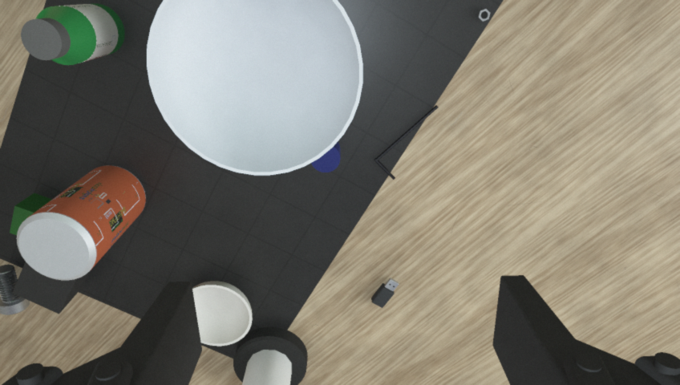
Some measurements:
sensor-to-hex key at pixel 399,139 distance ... 19.4 in
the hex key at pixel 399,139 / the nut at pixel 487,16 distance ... 5.5 in
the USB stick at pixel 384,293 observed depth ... 21.9 in
